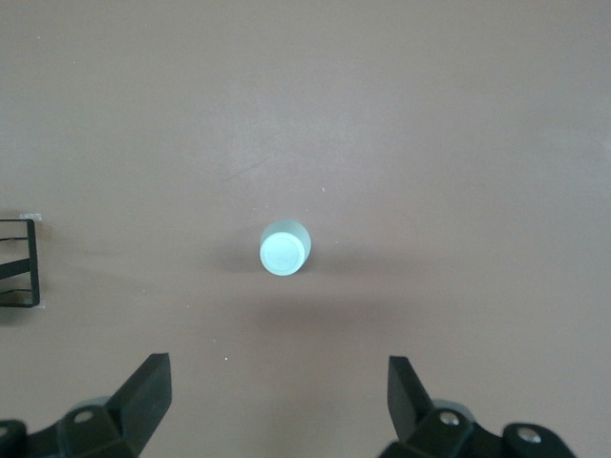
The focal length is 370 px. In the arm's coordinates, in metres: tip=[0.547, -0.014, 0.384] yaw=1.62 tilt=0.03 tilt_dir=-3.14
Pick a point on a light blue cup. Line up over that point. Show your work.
Light blue cup: at (284, 247)
Where the gripper would land: (296, 258)
Offset right in the image ≈ -0.014 m
Offset up in the image ≈ 0.014 m
Image right, in the arm's axes = (cos(yaw), sin(yaw)) = (cos(1.62), sin(1.62)) = (-0.049, 0.999)
Image up, in the arm's axes = (-sin(yaw), cos(yaw)) = (-0.999, -0.049)
Move = offset right × image right + offset up × image up = -0.014 × (-0.049, 0.999) + 0.014 × (-0.999, -0.049) = (-0.013, -0.015) m
Target = tip + move = (0.547, -0.014) + (-0.013, -0.015) = (0.534, -0.029) m
Length of the move = √((-0.013)² + (-0.015)²) = 0.01985 m
Lined up before moving (within 0.02 m)? 0.01985 < 0.02, so yes
